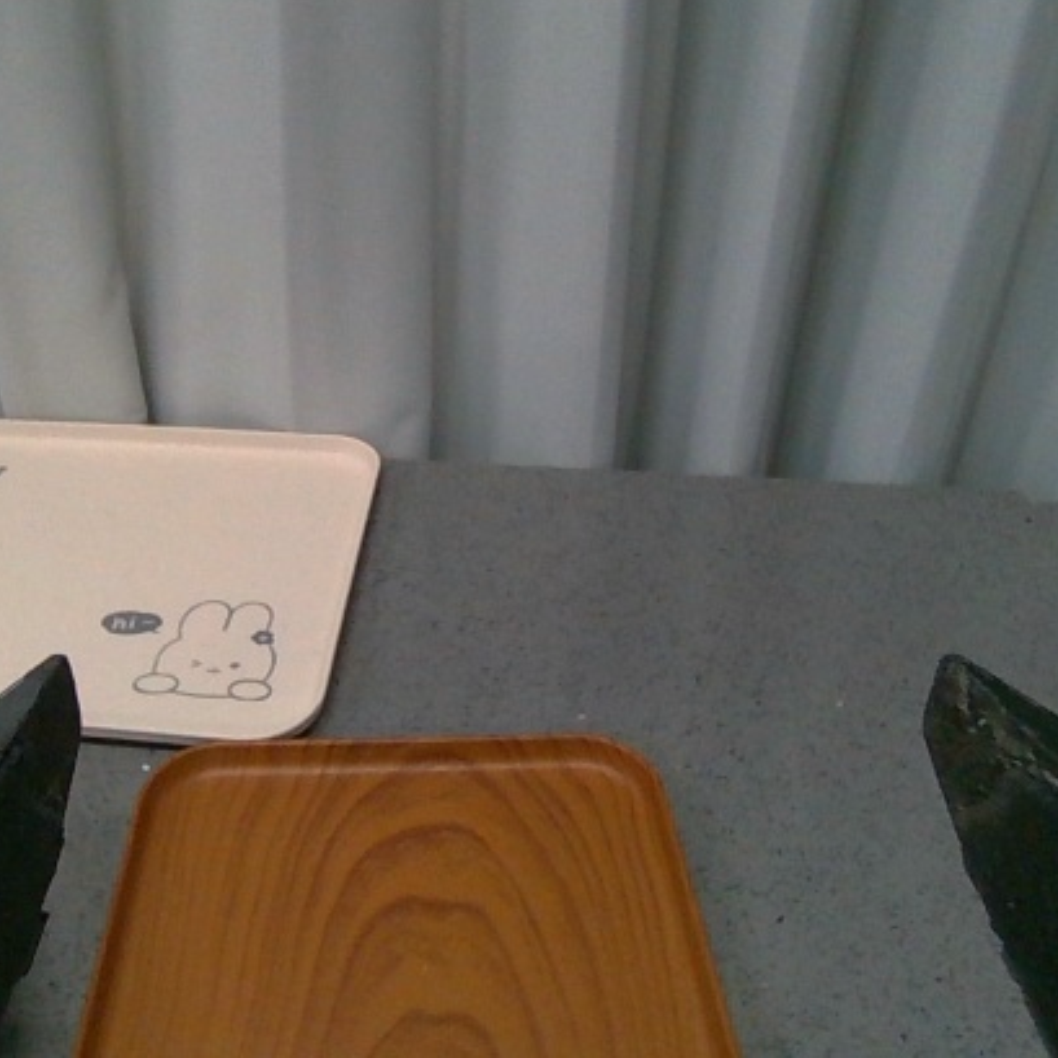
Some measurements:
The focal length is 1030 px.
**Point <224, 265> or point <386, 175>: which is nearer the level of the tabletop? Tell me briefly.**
Point <224, 265> is lower.

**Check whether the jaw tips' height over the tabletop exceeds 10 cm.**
Yes

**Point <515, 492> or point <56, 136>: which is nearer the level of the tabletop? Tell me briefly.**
It's point <515, 492>.

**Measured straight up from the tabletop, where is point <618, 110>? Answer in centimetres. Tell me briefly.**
It's 23.3 cm up.

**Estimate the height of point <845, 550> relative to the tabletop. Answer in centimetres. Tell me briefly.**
Its height is 0.0 cm.

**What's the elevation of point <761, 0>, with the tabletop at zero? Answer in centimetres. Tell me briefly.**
It's 28.9 cm up.

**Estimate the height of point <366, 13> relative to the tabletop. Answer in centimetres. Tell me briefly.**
It's 28.4 cm up.

